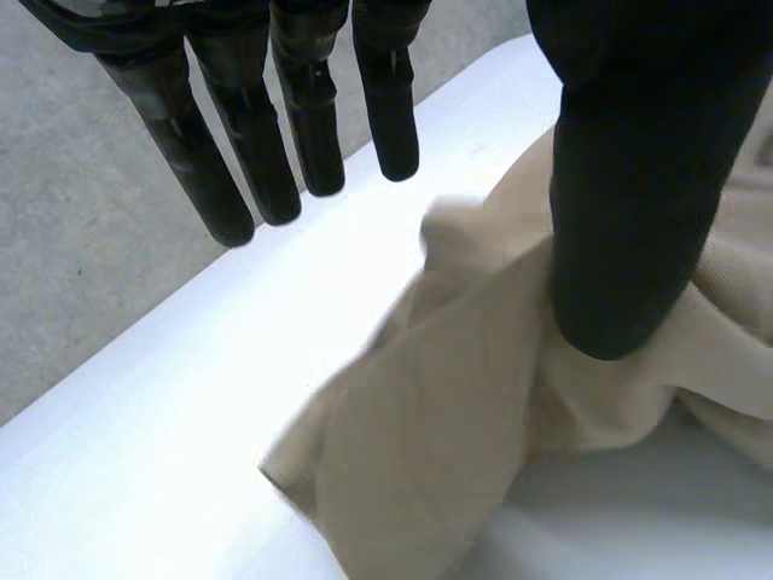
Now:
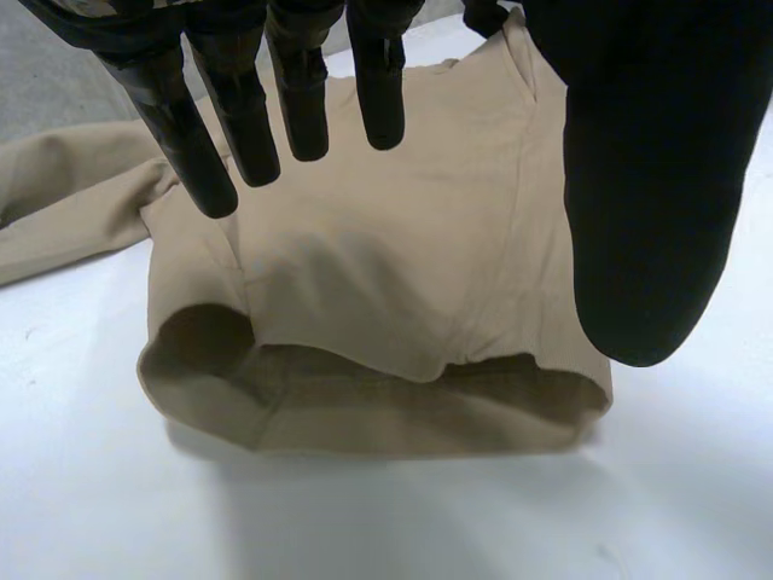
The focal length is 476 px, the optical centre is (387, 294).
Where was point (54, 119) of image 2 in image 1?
[186, 253]
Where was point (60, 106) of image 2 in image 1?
[189, 241]
